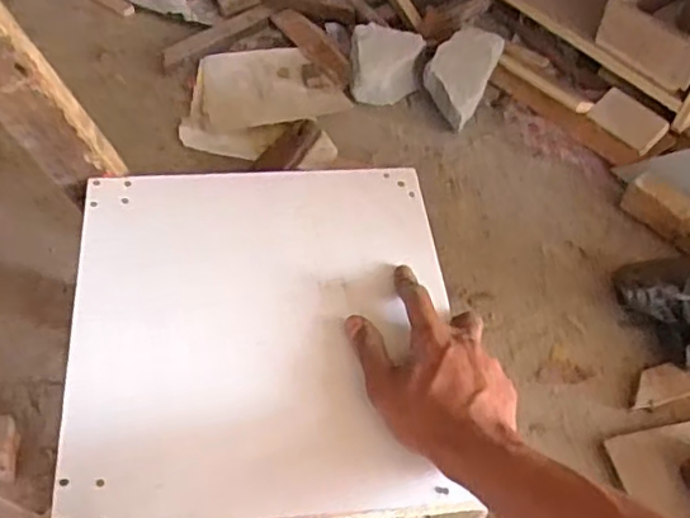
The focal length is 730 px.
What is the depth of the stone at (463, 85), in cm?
100.9
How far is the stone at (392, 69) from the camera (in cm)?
100.4
